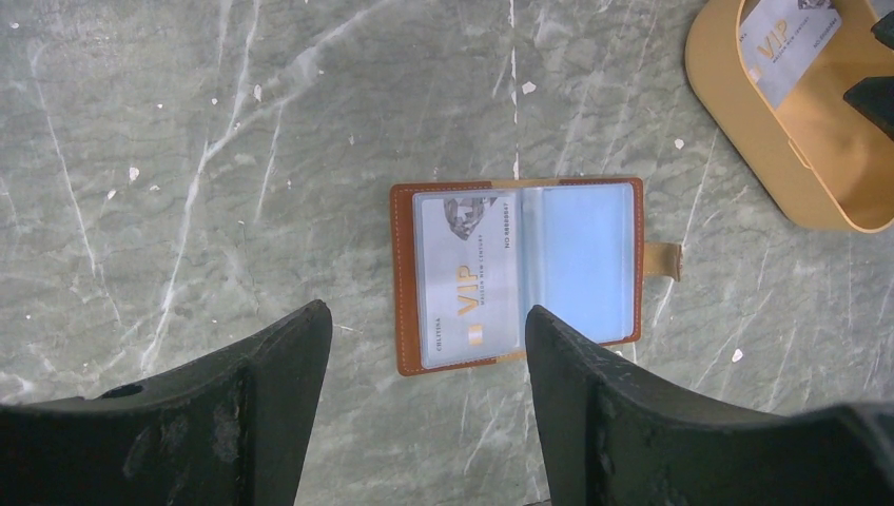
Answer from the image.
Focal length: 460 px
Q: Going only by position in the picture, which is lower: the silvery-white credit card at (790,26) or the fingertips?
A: In the picture, the fingertips appear lower than the silvery-white credit card at (790,26).
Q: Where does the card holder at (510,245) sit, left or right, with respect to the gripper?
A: Confirmed: right.
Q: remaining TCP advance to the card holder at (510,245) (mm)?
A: 85 millimetres in the pointing direction.
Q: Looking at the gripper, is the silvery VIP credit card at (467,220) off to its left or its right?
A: Looks like right.
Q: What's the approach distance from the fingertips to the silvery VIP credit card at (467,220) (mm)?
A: 89 millimetres or so.
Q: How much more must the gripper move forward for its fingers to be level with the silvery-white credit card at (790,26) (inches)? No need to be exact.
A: Something like 8 inches.
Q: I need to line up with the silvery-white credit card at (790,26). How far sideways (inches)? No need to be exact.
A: Something like 8 inches to the right.
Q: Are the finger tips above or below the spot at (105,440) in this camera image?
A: In the camera image, the finger tips are above the spot at (105,440).
